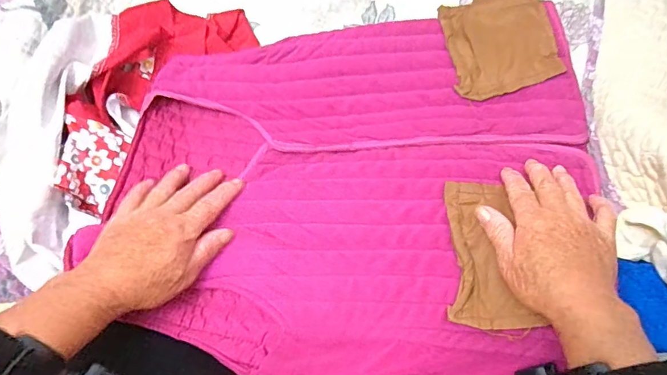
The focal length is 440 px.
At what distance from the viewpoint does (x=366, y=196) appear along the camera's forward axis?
1.467ft

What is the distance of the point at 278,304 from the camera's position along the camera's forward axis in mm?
412

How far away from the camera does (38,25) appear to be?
0.544 m

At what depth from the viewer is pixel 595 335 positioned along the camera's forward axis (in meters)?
0.290

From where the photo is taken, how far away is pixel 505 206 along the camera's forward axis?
16.33 inches

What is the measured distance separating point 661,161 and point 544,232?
140mm

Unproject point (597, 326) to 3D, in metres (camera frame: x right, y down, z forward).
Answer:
(0.186, 0.098, 0.293)

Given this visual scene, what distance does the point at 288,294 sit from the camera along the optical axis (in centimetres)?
41.3

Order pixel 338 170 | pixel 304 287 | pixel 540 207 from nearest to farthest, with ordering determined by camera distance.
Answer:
pixel 540 207 < pixel 304 287 < pixel 338 170

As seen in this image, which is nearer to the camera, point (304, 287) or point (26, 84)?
point (304, 287)

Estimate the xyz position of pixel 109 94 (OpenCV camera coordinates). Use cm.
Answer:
(-25.3, -10.5, 53.8)

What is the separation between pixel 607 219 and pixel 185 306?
39.9cm

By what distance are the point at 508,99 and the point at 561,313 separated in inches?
9.73

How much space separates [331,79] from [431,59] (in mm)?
115

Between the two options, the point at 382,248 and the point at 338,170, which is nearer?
the point at 382,248

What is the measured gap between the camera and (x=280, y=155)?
48.2 cm

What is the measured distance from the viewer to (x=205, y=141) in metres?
0.524

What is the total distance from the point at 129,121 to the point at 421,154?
1.115ft

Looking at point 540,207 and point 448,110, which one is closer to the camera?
point 540,207

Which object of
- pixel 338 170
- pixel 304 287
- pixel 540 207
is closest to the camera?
pixel 540 207

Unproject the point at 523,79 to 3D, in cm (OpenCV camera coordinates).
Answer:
(20.9, -11.7, 48.0)

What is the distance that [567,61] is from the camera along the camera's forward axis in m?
0.487

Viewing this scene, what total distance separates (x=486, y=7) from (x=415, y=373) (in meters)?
0.419
